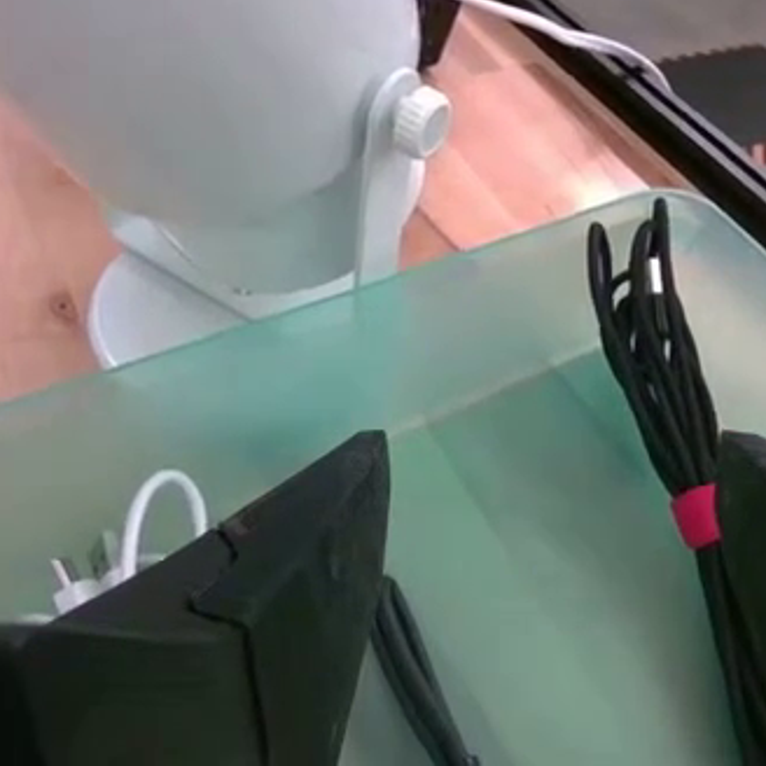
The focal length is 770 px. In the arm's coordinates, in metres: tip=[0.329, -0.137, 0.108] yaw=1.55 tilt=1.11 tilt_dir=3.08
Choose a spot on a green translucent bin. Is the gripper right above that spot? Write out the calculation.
Green translucent bin: at (451, 346)
Going straight down, the gripper lands at: (491, 729)
Error right in the picture ≈ -0.017 m
Error up in the picture ≈ 0.107 m
Picture right, in the arm's axes = (cos(yaw), sin(yaw)) = (cos(1.55), sin(1.55)) = (0.021, 1.000)
Picture up, in the arm's axes = (-sin(yaw), cos(yaw)) = (-1.000, 0.021)
Move = error right × picture right + error up × picture up = -0.017 × (0.021, 1.000) + 0.107 × (-1.000, 0.021) = (-0.107, -0.015) m
New position = tip + move = (0.329, -0.137) + (-0.107, -0.015) = (0.222, -0.152) m
Length of the move = √((-0.107)² + (-0.015)²) = 0.108 m
Lined up (within 0.02 m)? 0.108 ≥ 0.02, so no
